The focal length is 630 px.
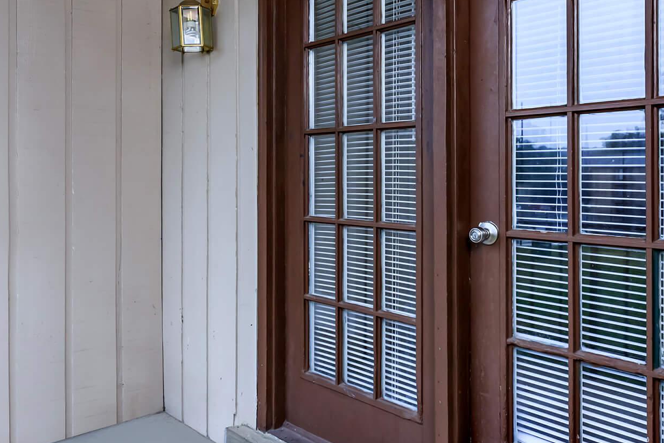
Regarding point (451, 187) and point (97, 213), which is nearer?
point (451, 187)

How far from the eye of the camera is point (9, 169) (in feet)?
8.42

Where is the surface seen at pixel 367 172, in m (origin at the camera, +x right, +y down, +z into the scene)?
(0.12, -0.17, 2.11)

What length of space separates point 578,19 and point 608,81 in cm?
18

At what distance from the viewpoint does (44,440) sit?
2.71 metres

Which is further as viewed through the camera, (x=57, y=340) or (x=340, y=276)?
(x=57, y=340)

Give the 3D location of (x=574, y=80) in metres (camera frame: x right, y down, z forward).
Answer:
(0.60, -0.35, 1.56)

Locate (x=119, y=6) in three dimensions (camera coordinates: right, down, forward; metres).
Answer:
(-0.99, -1.00, 2.83)

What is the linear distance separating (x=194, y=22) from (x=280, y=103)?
1.83 ft

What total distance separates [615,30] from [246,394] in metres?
1.84

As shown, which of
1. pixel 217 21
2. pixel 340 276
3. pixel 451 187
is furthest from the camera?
pixel 217 21

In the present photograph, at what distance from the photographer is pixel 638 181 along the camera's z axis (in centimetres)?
147

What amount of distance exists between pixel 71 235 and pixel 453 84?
1852 millimetres

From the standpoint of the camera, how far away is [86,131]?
109 inches

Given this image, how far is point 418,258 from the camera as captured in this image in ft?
6.29

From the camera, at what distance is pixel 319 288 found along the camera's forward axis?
2314 mm

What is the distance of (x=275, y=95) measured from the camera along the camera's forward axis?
2.38 meters

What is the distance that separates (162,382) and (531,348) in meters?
1.96

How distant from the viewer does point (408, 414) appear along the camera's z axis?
1.97 metres

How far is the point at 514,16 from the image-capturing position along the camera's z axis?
5.51ft

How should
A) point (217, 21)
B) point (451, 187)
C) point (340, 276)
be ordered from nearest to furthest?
point (451, 187) < point (340, 276) < point (217, 21)

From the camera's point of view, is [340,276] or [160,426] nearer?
[340,276]

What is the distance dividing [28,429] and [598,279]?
7.70 ft
